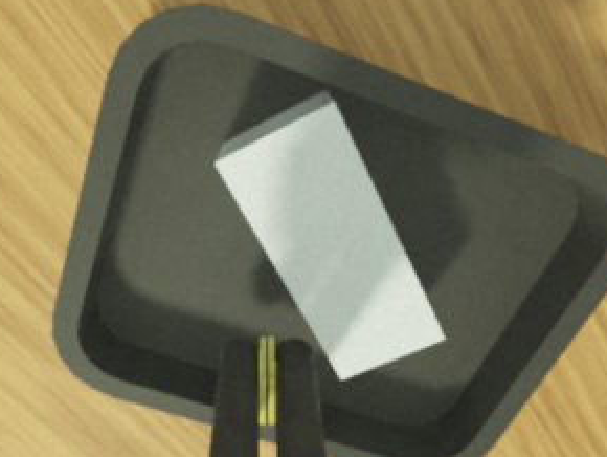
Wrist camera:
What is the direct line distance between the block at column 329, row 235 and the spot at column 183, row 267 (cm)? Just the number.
5.0
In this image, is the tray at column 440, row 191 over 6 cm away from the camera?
Yep.
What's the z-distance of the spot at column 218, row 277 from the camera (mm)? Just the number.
141
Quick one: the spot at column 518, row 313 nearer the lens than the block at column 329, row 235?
Nope.
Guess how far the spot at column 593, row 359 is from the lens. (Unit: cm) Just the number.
16.5
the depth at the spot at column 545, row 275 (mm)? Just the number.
145
